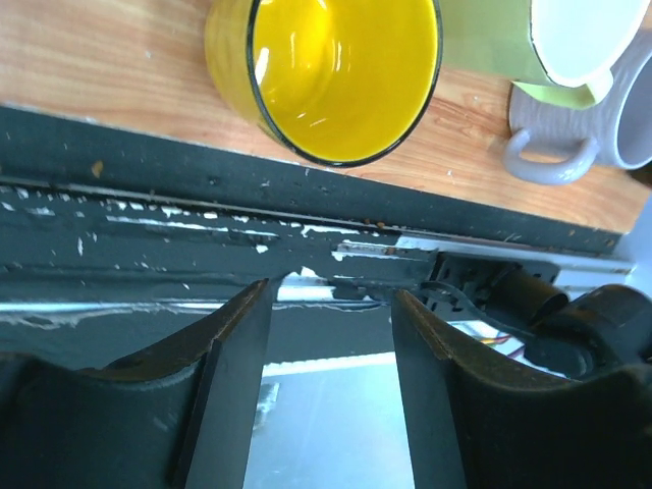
- Quick check: how far is pixel (176, 326) from pixel (57, 293)?
1: 18.2 cm
2: 4.4 cm
3: 11.3 cm
4: 7.1 cm
- 4
- With pixel (57, 293) as zero, what's the depth of pixel (322, 287)?
1: 1.6 cm
2: 9.1 cm
3: 5.1 cm
4: 2.8 cm
- 2
- Which is nearer in depth, pixel (176, 326) or pixel (255, 460)?
1: pixel (255, 460)
2: pixel (176, 326)
- 2
- Is pixel (225, 359) less than 7 cm away from where the picture was taken?
1: Yes
2: No
- 2
- Can you measure pixel (322, 287) to pixel (504, 357)?
1: 11.3 cm
2: 2.8 cm
3: 22.6 cm
4: 5.6 cm
- 3
